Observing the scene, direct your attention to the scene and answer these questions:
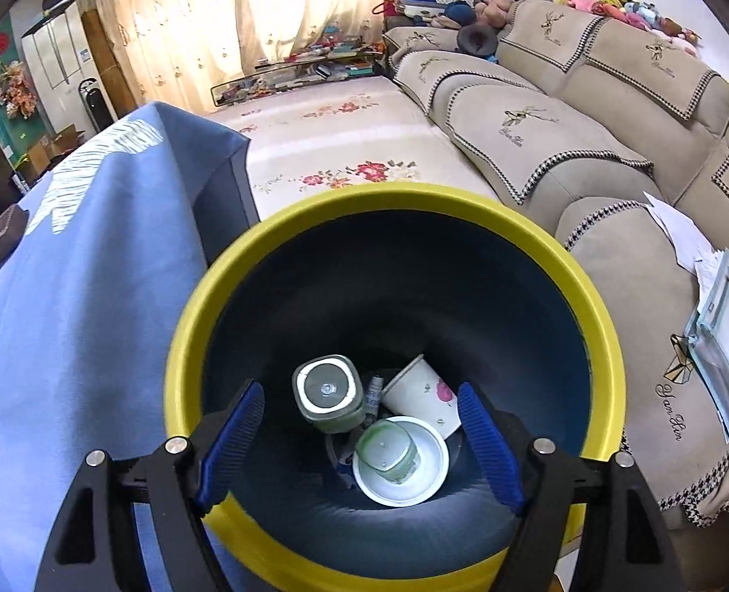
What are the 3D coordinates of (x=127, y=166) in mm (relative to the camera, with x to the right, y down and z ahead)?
(-205, -116, 189)

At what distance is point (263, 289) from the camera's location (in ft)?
0.607

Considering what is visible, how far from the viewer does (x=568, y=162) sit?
56.9cm

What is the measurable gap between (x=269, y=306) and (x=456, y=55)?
169.0cm

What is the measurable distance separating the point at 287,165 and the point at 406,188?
107.4 cm

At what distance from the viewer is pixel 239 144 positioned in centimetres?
34.8

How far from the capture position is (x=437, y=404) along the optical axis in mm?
291

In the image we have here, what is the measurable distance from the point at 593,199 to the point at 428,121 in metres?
0.969

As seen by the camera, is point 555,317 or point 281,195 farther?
point 281,195

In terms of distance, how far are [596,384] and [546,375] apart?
4.9 centimetres

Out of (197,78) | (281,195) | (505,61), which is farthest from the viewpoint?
(197,78)

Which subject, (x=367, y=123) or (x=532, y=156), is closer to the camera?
(x=532, y=156)

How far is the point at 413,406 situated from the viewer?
11.59 inches

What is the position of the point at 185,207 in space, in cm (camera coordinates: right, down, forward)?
(-15.3, -7.7, 22.3)

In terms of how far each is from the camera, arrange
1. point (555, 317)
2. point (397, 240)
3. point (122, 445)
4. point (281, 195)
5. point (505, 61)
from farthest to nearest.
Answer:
point (505, 61) > point (281, 195) > point (397, 240) > point (555, 317) > point (122, 445)

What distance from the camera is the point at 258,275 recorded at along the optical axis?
0.178 metres

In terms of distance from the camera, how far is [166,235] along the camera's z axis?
0.195 meters

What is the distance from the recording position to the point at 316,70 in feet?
5.749

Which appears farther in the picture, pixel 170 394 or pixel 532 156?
pixel 532 156

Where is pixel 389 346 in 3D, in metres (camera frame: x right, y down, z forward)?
(0.023, 0.047, 0.284)

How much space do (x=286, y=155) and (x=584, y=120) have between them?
3.805 ft

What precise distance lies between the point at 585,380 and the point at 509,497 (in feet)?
0.343

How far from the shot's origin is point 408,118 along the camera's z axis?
128.0 centimetres
